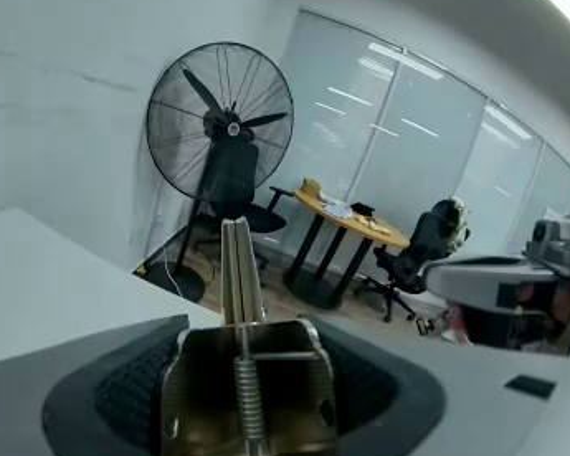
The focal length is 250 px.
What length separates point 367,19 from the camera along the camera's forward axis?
1954 mm

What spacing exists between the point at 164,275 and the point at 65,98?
1.278 meters

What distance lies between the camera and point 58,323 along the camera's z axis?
24.9 cm

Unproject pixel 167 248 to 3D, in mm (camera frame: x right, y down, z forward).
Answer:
(-878, 175, 1760)

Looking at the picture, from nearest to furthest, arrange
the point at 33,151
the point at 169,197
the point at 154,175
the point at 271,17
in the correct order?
1. the point at 33,151
2. the point at 154,175
3. the point at 169,197
4. the point at 271,17

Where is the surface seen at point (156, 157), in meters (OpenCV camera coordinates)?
(-0.557, -0.298, 0.956)

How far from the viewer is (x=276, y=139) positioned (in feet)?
4.319

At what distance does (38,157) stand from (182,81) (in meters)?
0.668

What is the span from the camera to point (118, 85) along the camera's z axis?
603 millimetres

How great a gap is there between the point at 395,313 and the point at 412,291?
312mm

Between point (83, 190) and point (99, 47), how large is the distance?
46.1cm

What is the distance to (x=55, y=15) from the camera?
27.4cm

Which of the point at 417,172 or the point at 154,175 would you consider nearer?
the point at 154,175

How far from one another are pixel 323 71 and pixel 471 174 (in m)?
1.967

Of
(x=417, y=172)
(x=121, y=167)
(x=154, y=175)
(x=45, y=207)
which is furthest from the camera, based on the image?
(x=417, y=172)

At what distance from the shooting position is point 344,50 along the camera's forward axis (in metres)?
2.082

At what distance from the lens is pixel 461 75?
2120mm

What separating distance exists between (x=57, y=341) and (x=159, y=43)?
0.979m

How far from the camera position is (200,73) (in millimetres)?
905

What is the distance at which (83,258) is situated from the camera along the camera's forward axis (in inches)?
14.43

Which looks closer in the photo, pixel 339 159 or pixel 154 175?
pixel 154 175

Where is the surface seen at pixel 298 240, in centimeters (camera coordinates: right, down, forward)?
(14.1, 13.3, 267.7)

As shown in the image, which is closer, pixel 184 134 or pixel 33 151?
pixel 33 151
